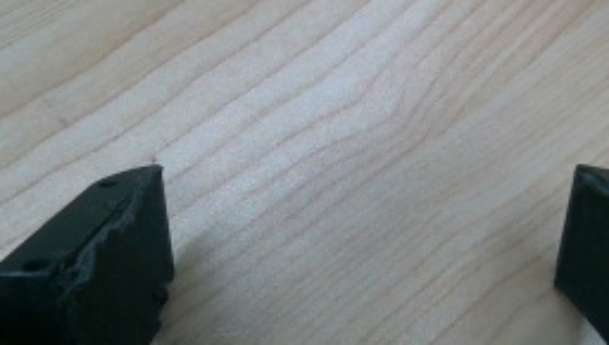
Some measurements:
Which has the larger depth value, the spot at (186, 36) or the spot at (212, 203)? Tell me briefly. -> The spot at (186, 36).
From the camera, how far is the spot at (20, 210)? Give it in mm. A rough figure will do. Answer in a sentence. -> I'd estimate 109mm.
Quick one: depth of the spot at (341, 86)? Give it in mm. A rough figure will do. Tell me briefly. -> 122mm from the camera.
Depth estimate for the spot at (607, 162), please. Give it in mm. A rough figure will do. Tell me briefly. -> Roughly 109mm from the viewpoint.
